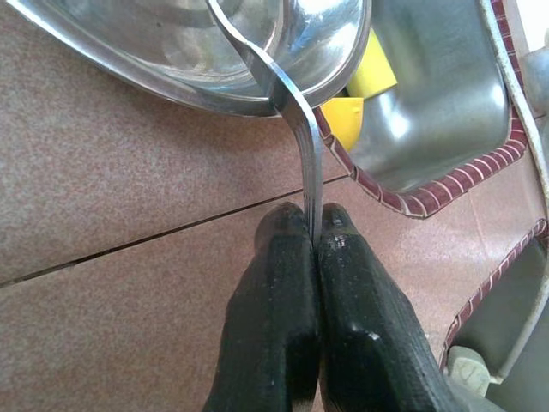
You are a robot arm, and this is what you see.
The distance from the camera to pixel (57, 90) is 9 cm.
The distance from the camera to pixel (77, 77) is 9 cm.
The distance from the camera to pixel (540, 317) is 39 cm.
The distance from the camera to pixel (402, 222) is 18 cm.
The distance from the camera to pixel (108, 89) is 10 cm.
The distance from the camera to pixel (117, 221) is 9 cm.
